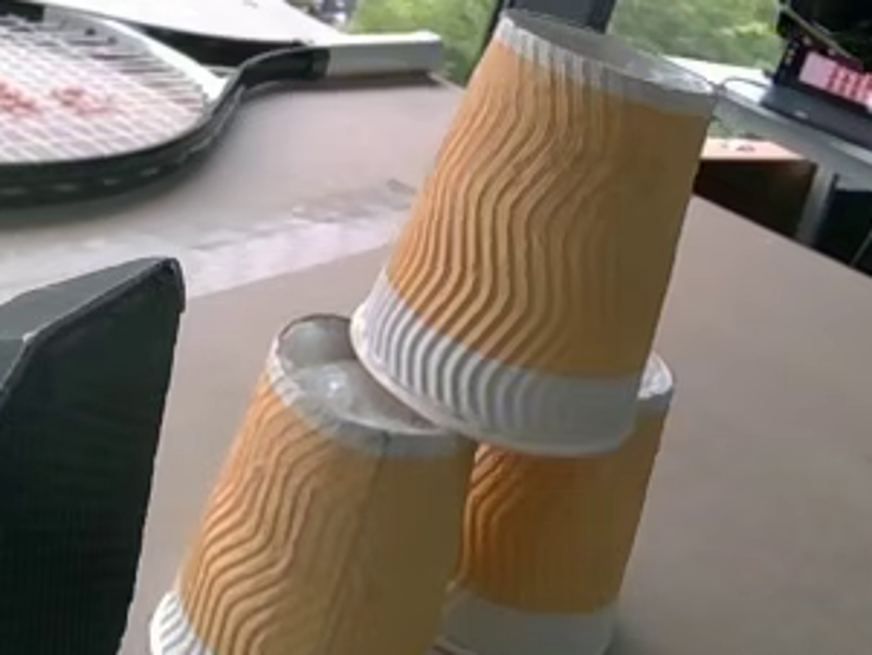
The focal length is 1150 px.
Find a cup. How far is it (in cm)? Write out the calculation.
Location: (296, 618)
Edges: (209, 500), (442, 603)
Apparent span = √((442 − 209)² + (603 − 500)²) = 255 px
Physical span ≈ 6.0 cm
Depth = focal length × physical span ÷ apparent span = 1150 × 6.0 ÷ 255 = 27.1 cm
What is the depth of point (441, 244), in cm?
25.6
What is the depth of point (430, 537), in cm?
26.2
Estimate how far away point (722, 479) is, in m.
0.450
